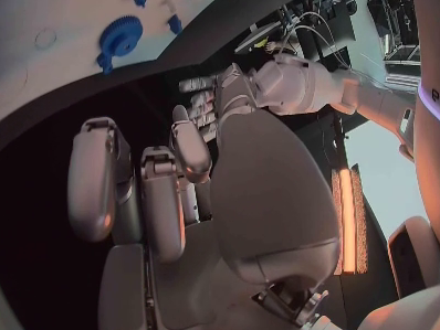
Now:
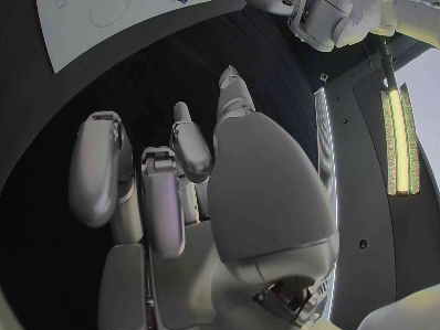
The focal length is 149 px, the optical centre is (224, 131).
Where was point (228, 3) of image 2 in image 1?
[181, 58]
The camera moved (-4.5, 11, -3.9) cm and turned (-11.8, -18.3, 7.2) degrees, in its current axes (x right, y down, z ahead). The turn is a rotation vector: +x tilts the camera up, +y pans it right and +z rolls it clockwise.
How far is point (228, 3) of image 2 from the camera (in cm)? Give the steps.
In image 1: (181, 58)
Lens distortion: too large to triangulate
Depth ≈ 51.5 cm
